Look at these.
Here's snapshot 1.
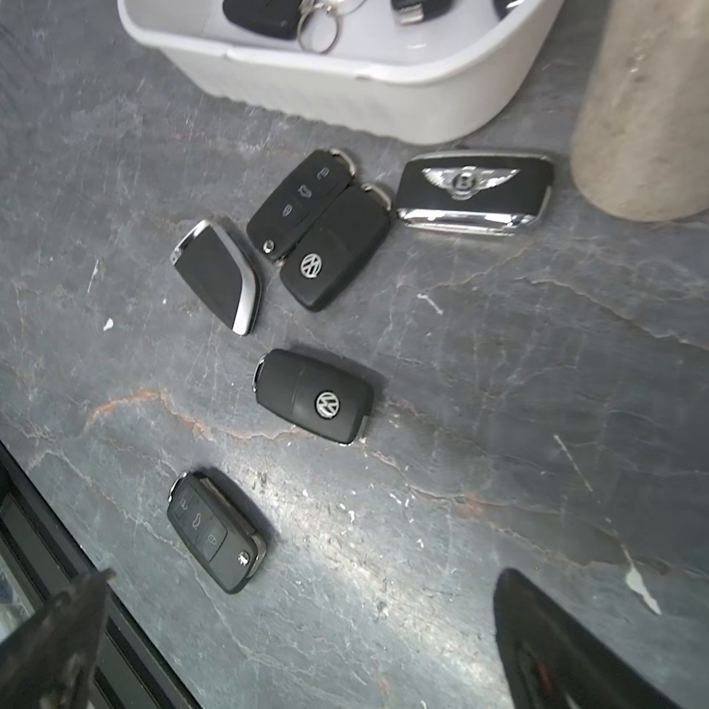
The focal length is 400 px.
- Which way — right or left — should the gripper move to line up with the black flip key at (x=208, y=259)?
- Left
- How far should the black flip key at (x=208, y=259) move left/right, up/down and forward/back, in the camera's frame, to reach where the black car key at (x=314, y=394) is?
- Right by 6.5 centimeters / down by 7.4 centimeters / back by 4.6 centimeters
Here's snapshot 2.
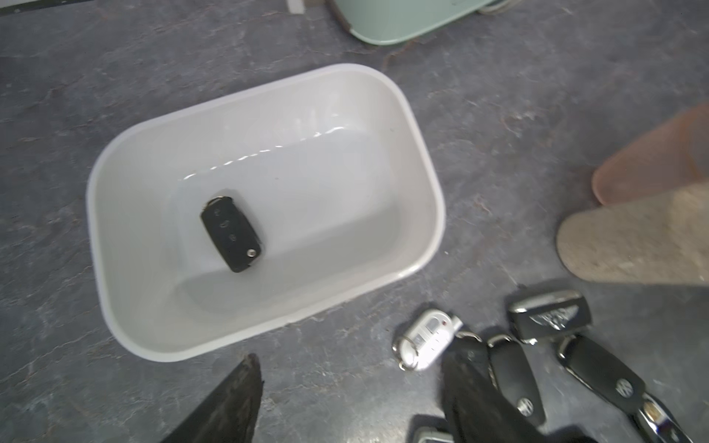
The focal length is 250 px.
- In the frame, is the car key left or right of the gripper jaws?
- Left
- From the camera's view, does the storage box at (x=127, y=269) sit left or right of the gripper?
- Left
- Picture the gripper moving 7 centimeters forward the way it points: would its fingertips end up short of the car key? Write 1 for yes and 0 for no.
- 1
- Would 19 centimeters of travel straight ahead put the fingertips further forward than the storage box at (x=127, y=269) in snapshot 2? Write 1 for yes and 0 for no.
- 1
